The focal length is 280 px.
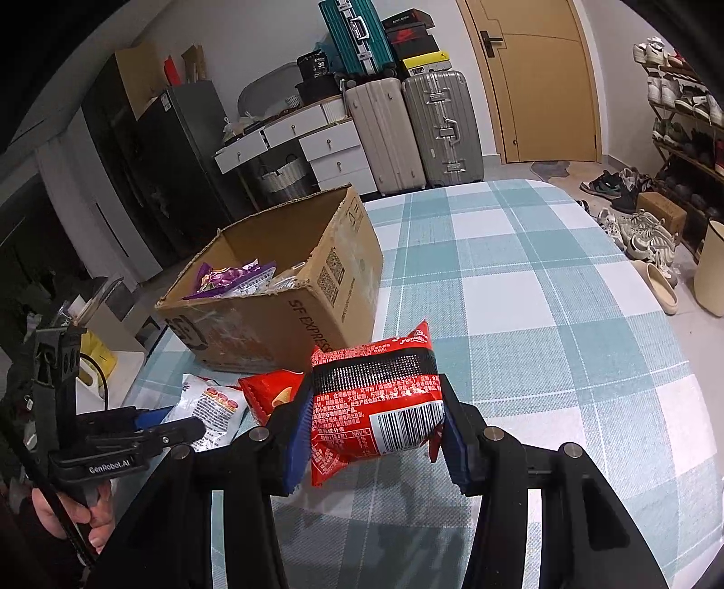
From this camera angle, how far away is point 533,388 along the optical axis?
18.8 centimetres

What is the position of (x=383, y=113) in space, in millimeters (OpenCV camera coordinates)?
(43, -1153, 1314)

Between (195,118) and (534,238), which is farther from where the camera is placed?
(195,118)

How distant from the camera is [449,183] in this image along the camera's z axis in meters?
1.582

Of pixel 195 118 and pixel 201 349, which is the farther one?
pixel 195 118

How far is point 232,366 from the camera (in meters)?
0.285

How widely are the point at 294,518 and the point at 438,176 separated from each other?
5.810ft

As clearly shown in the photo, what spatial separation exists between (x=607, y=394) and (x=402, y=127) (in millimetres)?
1669

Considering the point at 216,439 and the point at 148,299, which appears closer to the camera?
the point at 216,439

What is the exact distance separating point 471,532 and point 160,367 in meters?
0.484

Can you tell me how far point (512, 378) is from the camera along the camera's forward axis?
200mm

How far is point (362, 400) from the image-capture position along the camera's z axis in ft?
0.320

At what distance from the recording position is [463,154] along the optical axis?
1426 millimetres

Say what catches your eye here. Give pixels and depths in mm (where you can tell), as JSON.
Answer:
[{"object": "blue-and-white checked cloth", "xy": [543, 295], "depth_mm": 248}, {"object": "box", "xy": [279, 295], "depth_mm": 179}, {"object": "door", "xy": [539, 76]}, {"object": "red snack packet", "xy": [374, 399], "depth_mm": 97}]

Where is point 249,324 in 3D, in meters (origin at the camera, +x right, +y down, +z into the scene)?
(-0.103, 0.009, 0.211)

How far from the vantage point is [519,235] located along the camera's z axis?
12.96 inches

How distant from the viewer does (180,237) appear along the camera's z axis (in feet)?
7.761

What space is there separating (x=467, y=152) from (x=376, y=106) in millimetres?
608
